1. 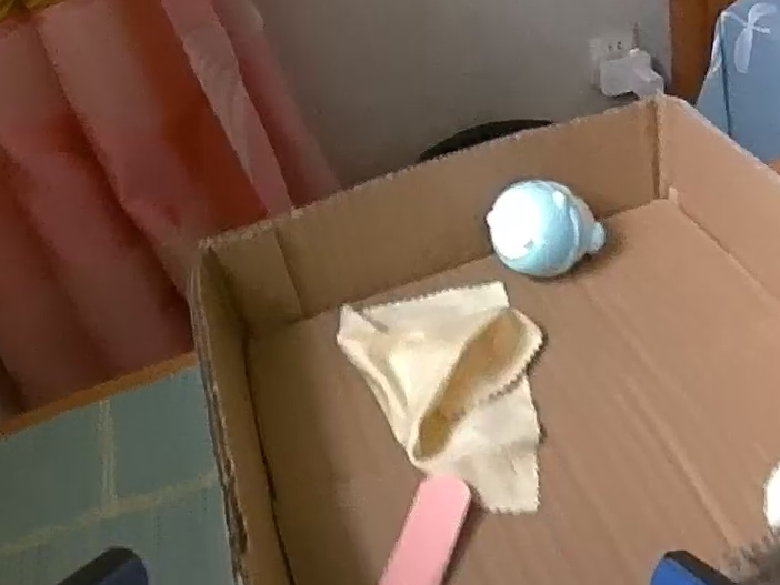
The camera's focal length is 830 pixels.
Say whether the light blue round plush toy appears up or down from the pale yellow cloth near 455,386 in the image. Up.
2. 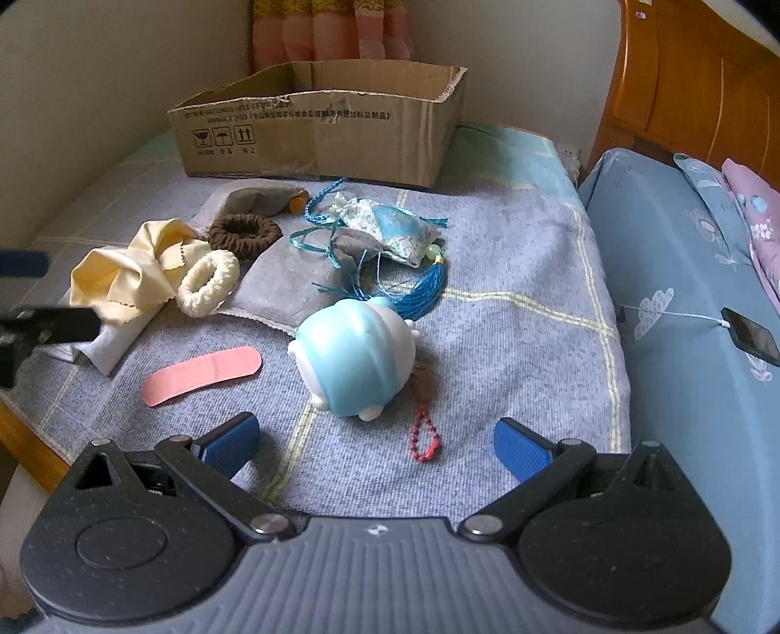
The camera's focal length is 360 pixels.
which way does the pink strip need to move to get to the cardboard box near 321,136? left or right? Right.
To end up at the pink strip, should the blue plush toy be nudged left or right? Left.
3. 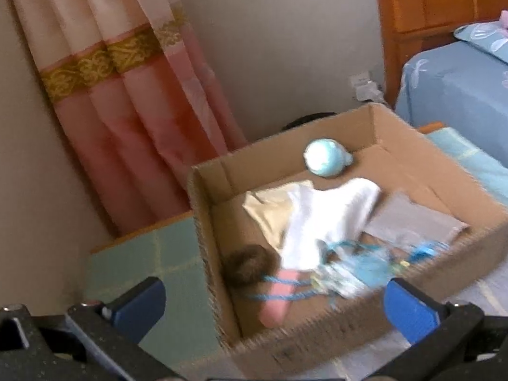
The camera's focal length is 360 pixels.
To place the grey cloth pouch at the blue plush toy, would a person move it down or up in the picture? Up.
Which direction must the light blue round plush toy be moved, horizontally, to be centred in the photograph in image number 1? Left.
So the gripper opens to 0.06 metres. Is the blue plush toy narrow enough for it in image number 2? Yes.
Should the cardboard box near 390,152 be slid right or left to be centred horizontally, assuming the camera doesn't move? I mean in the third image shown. Left.
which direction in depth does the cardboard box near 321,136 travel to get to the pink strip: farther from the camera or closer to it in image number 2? Closer.
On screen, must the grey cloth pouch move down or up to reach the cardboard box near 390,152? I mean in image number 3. Up.
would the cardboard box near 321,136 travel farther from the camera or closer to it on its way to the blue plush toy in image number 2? Closer.
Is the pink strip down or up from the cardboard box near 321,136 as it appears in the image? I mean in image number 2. Down.
